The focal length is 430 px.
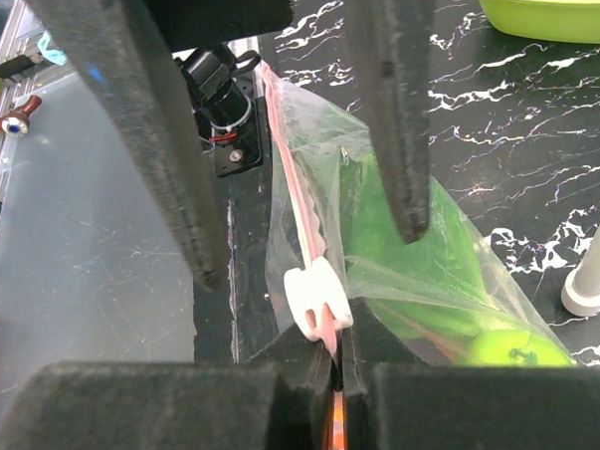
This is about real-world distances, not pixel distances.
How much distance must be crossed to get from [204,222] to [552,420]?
0.080 metres

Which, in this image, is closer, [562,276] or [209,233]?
[209,233]

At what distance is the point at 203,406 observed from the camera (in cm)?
3.3

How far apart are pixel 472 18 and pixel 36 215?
73.0 cm

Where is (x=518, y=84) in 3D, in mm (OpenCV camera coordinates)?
(260, -168, 489)

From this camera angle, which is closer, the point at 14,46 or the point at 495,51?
the point at 495,51

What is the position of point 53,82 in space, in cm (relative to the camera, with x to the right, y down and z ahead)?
(-49.3, -28.8, 92.5)

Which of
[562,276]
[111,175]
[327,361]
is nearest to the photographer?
[327,361]

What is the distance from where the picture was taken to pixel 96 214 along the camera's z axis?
2.247 feet

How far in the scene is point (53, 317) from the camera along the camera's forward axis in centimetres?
62.3

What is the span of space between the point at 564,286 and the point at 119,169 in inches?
25.17

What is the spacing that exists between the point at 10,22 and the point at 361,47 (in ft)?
4.111

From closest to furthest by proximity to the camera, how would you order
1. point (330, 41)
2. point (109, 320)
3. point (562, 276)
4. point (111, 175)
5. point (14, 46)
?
1. point (562, 276)
2. point (109, 320)
3. point (330, 41)
4. point (111, 175)
5. point (14, 46)

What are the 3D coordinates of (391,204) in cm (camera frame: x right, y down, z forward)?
(2.2, -0.5, 10.1)

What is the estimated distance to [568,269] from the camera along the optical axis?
0.379 metres

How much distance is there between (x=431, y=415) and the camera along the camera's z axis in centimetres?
3.1

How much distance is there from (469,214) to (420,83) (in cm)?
38.8

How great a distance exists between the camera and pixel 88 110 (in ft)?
2.712

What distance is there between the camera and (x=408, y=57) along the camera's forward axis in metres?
0.085

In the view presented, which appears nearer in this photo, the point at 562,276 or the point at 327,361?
the point at 327,361

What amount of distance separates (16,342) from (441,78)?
2.213 ft

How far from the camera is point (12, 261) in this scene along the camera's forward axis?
28.13 inches

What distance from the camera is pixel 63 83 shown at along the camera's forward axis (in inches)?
35.66
